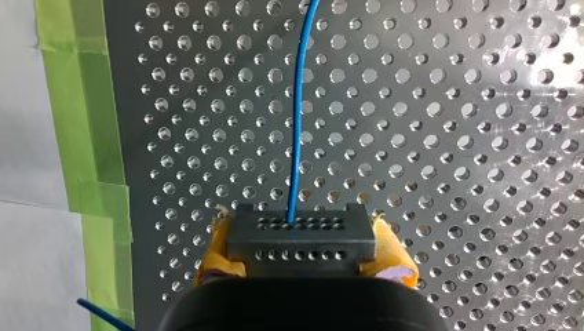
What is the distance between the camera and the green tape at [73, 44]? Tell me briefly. 28 centimetres or so.
